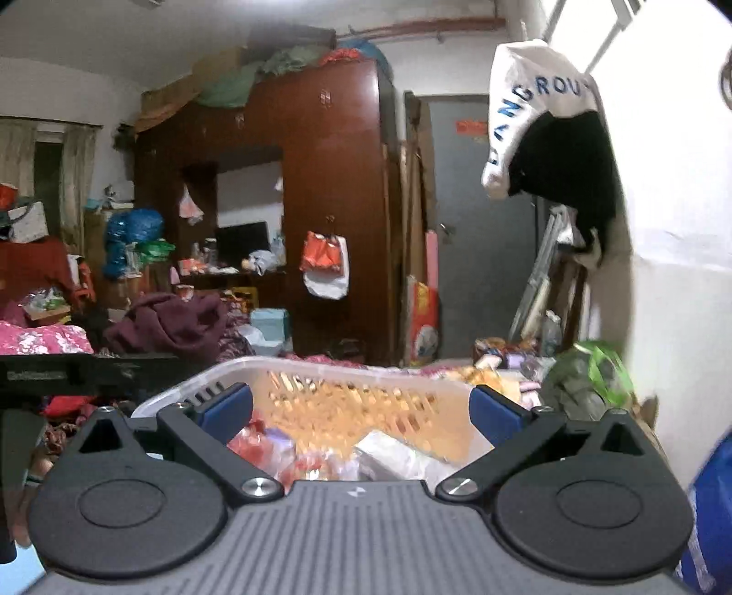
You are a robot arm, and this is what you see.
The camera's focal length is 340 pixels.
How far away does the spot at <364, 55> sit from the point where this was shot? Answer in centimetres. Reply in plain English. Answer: The depth of the spot at <364, 55> is 204.6 cm.
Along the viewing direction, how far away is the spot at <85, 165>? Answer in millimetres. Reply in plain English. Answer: The spot at <85, 165> has a depth from the camera of 2543 mm.
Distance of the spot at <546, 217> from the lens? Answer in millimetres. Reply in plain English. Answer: The spot at <546, 217> has a depth from the camera of 2240 mm.
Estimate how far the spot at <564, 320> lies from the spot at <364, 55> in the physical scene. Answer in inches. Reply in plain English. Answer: The spot at <564, 320> lies at a distance from the spot at <364, 55> of about 88.5 in.
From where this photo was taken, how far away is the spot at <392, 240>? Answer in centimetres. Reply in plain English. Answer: In camera coordinates, the spot at <392, 240> has a depth of 236.9 cm.
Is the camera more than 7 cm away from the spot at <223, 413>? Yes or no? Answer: yes
